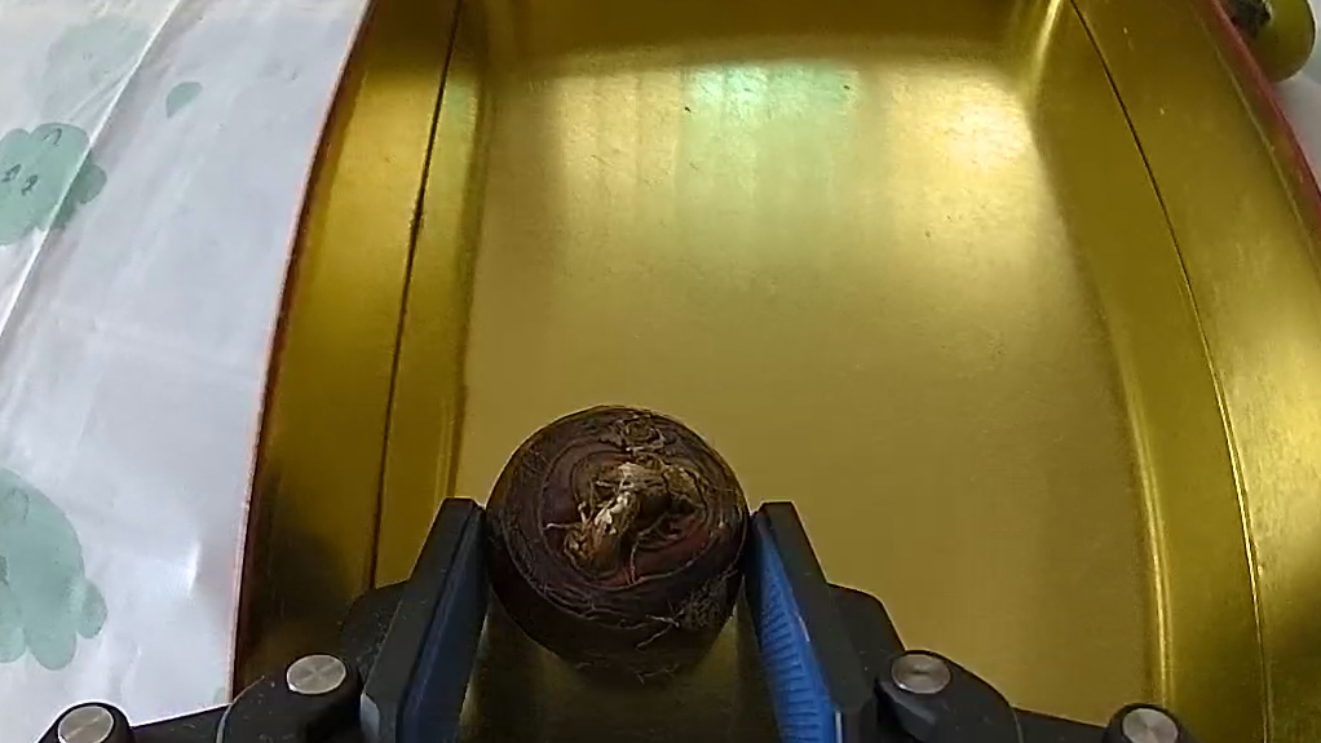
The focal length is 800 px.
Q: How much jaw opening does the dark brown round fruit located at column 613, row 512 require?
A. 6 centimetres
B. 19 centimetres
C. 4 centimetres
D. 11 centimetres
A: C
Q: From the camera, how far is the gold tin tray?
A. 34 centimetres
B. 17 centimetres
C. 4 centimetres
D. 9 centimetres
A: B
